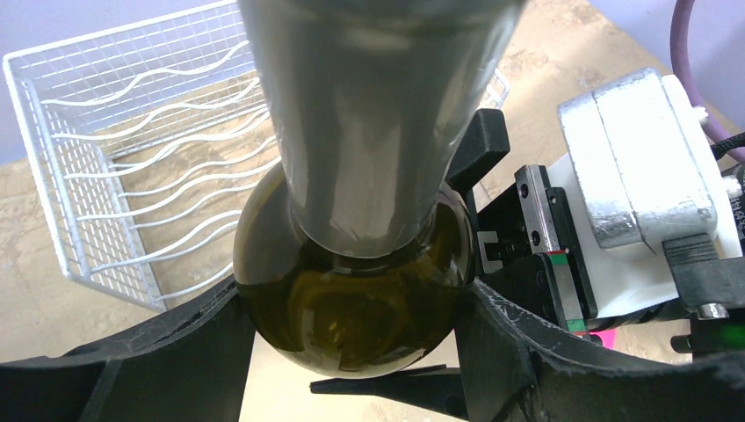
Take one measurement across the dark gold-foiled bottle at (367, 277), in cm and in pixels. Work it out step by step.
Actual size ≈ 6.9 cm
Opposite edges: (234, 262), (463, 289)
Apparent size = √((463 - 234)² + (289 - 262)²) = 231 px
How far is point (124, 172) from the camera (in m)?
0.406
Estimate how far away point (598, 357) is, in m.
0.067
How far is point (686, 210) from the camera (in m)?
0.122
